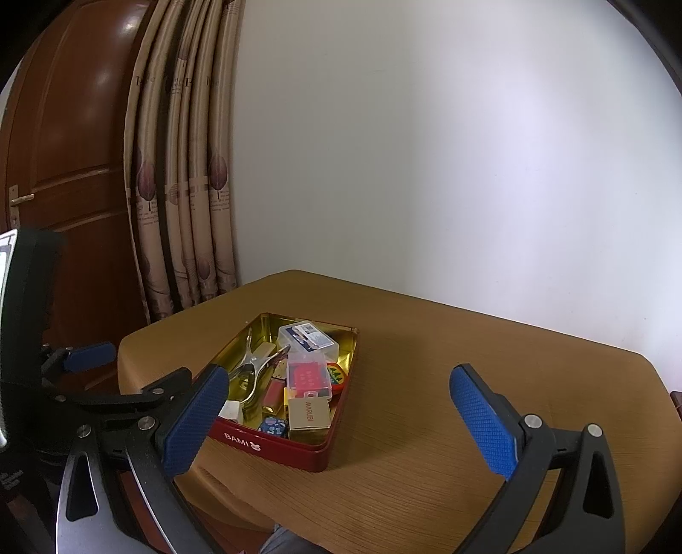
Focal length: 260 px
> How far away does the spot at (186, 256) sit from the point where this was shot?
908 millimetres
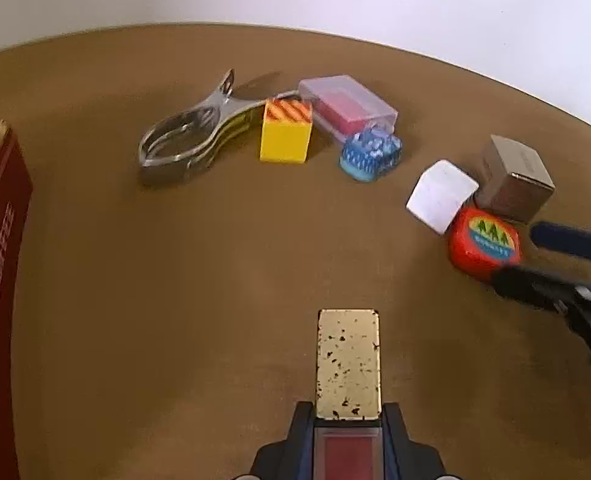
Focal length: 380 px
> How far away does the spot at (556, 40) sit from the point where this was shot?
376 millimetres
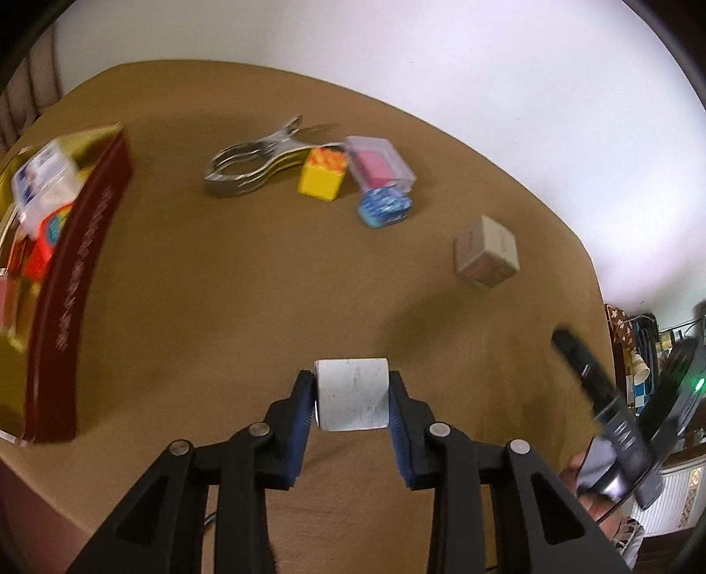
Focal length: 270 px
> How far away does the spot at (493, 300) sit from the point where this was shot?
239 millimetres
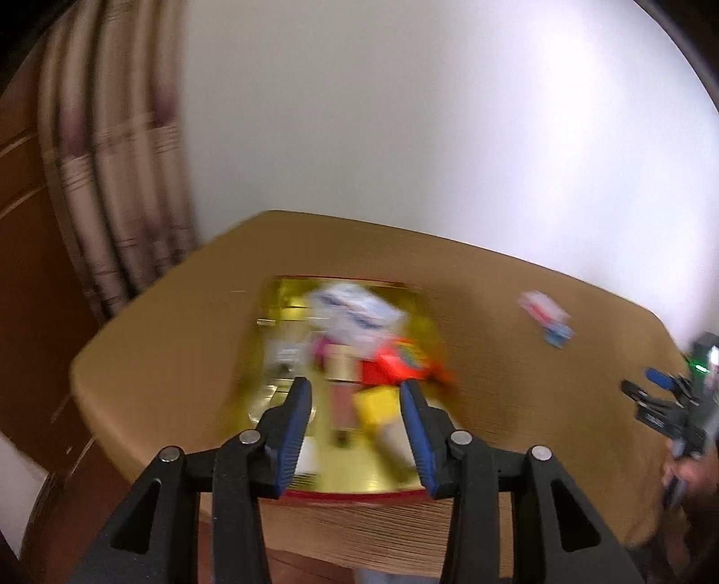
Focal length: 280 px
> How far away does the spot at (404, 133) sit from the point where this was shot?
498 millimetres
